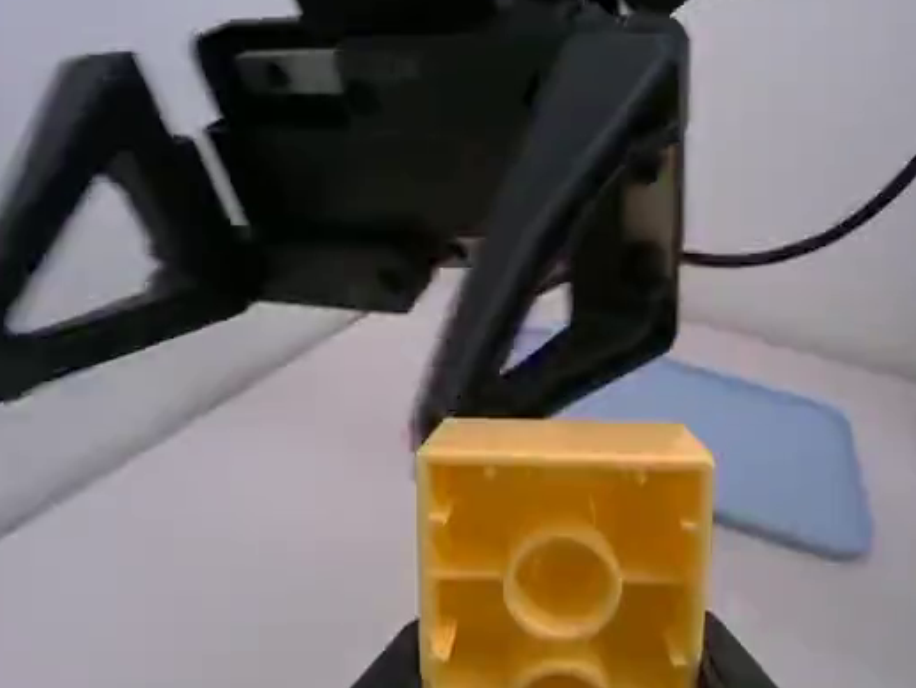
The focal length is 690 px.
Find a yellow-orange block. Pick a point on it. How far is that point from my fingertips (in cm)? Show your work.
Where the fingertips would meet: at (560, 653), depth ≈ 9.5 cm
Yellow-orange block: at (567, 529), depth ≈ 7.6 cm
Forward = object depth - fingertip depth = 7.6 - 9.5 = -1.9 cm
Right of the fingertips ≈ 0.1 cm
Down from the fingertips ≈ -2.1 cm
Straight-line distance = √(forward² + right² + down²) = √((-1.9)² + 0.1² + (-2.1)²) = 2.8 cm
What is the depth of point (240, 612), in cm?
41.2
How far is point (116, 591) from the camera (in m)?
0.410
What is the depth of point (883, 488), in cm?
67.1
